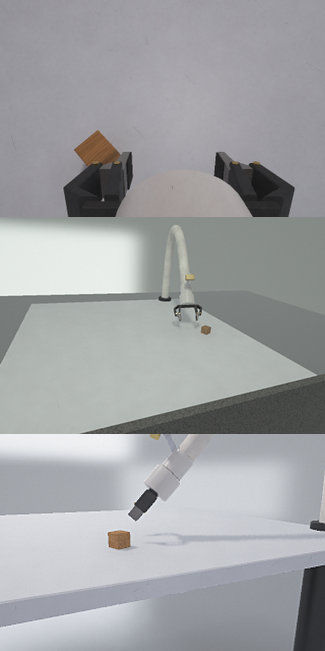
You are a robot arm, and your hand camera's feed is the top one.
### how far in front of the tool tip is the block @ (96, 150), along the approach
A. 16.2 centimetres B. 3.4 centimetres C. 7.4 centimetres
B.

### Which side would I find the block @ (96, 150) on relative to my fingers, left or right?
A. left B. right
A.

